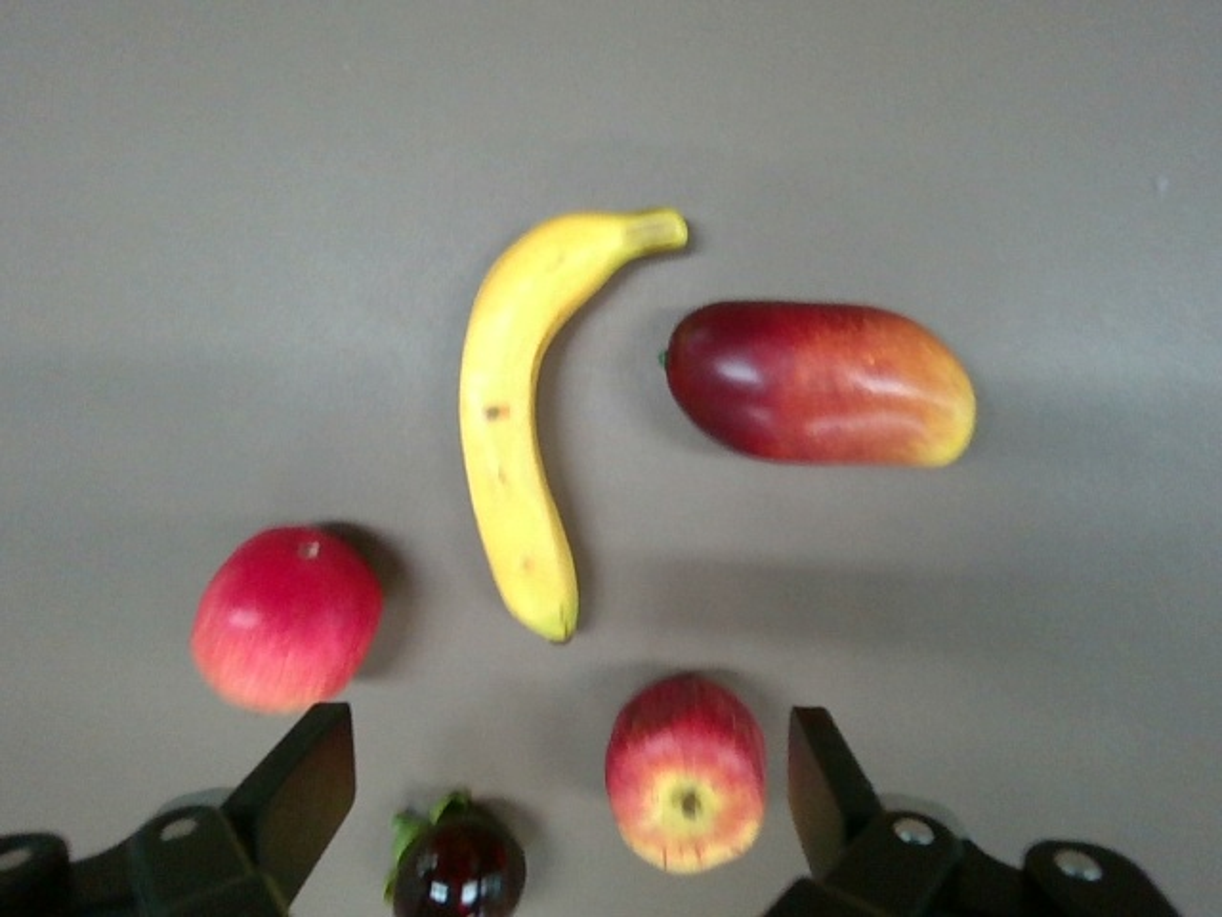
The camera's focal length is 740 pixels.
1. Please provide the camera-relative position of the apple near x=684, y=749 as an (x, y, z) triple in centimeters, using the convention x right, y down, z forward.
(2.6, 11.1, 29.0)
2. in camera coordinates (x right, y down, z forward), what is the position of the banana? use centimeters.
(-2.2, -8.3, 30.2)
